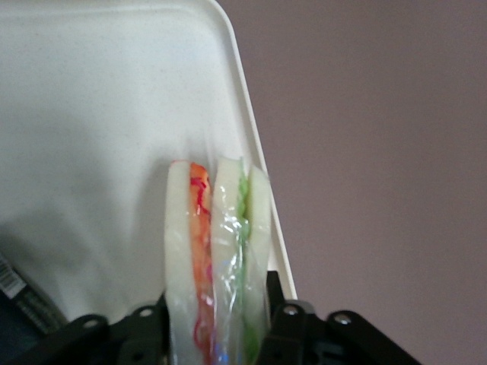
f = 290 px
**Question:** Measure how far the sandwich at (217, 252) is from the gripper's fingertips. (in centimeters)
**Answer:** The Euclidean distance from the gripper fingertips to the sandwich at (217, 252) is 2.2 centimeters.

